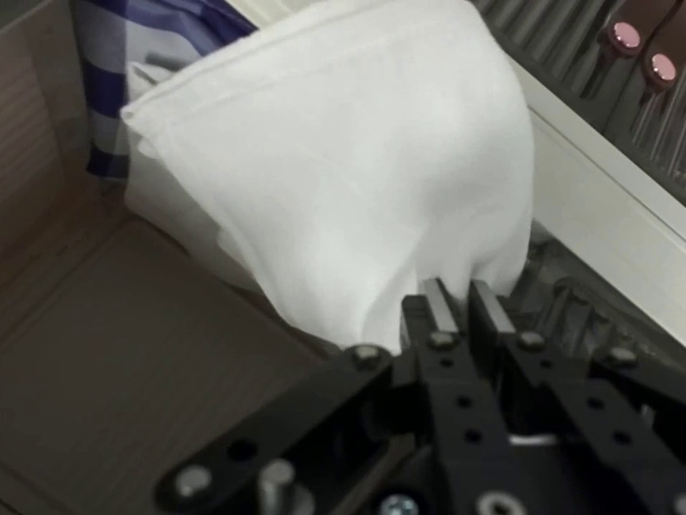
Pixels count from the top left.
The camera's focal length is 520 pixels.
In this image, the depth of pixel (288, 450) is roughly 0.09 m.
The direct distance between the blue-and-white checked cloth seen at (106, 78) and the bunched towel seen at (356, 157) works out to 0.16 m.
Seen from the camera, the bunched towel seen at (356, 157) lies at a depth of 0.18 m.
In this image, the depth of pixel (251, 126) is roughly 0.19 m.
